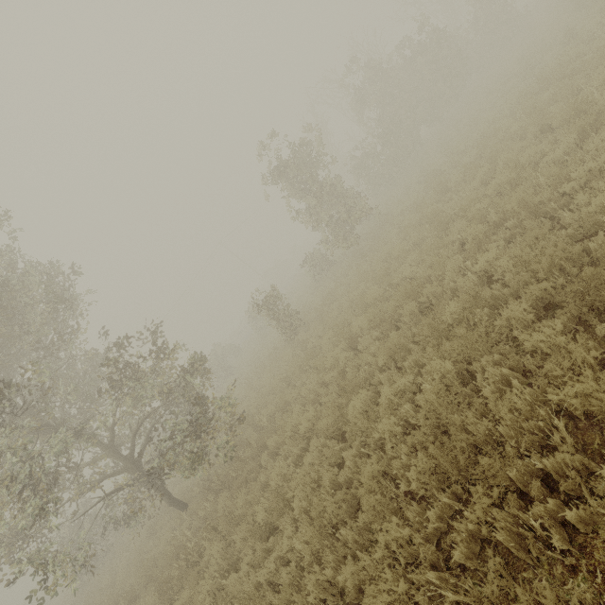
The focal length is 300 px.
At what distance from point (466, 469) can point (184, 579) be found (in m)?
8.11

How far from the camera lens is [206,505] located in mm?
9031

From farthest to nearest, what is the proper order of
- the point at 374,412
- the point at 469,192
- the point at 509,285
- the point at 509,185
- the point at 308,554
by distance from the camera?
the point at 469,192 → the point at 509,185 → the point at 374,412 → the point at 509,285 → the point at 308,554

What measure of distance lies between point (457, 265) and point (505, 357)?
3.11 m

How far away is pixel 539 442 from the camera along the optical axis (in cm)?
338

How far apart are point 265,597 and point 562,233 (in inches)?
303

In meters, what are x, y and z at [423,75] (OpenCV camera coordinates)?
(8.44, -15.91, 21.17)

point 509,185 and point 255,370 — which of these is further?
point 255,370

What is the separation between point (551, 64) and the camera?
10.1 meters

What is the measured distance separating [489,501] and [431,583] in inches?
42.8

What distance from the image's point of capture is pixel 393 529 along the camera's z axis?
3715mm

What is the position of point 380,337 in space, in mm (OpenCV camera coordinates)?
(2058, 911, 7984)

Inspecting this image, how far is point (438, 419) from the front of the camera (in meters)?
4.61

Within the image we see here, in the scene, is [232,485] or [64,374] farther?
[64,374]

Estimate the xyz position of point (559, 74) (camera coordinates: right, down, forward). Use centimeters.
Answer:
(769, -684, 906)

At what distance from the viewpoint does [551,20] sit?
1525 centimetres

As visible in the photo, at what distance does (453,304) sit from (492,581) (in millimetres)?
4063

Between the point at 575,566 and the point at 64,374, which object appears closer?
the point at 575,566

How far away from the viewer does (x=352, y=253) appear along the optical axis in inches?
700

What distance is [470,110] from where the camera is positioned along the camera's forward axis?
687 inches

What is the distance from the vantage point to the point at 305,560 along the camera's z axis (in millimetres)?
4609

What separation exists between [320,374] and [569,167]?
7382mm

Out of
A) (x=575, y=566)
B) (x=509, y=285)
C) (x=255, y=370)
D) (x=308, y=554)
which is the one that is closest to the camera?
(x=575, y=566)
